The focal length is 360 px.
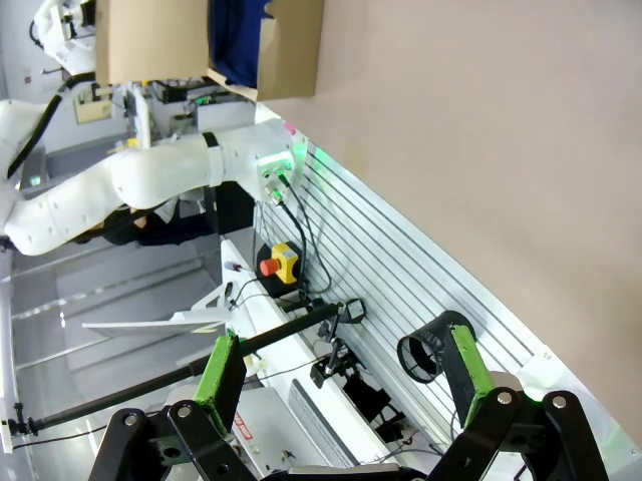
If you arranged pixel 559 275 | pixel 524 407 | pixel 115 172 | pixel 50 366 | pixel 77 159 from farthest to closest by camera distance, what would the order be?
pixel 77 159, pixel 50 366, pixel 115 172, pixel 559 275, pixel 524 407

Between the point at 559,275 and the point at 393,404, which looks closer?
the point at 559,275

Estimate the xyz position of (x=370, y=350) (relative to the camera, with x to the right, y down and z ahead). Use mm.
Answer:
(110, 227, 781)

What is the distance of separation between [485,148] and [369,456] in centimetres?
69.8

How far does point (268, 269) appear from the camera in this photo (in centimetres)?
90.4

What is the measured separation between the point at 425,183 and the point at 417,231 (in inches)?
9.15

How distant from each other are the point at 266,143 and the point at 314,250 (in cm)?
27.2

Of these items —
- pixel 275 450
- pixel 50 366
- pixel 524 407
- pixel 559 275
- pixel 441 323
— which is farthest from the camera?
pixel 50 366

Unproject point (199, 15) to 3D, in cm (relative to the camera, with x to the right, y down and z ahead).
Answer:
(-19.8, -37.8, 48.6)

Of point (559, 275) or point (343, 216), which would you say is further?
point (343, 216)

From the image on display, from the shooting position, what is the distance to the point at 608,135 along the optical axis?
7.51 inches

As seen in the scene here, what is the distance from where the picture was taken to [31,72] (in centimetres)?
306.2

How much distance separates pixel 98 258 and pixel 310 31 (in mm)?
4230

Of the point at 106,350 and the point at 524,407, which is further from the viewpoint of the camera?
the point at 106,350

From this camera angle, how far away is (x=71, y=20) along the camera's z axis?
1.551 feet

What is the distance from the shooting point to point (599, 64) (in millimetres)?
177

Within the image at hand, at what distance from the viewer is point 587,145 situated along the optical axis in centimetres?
20.8

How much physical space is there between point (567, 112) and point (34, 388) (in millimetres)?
3681

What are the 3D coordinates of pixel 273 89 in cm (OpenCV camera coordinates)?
(-5.9, -19.5, 41.9)

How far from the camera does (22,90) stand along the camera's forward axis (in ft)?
10.306

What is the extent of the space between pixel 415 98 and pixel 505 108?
0.098 m

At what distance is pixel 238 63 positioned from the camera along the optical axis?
1.417ft

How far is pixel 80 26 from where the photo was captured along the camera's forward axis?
1.623 ft
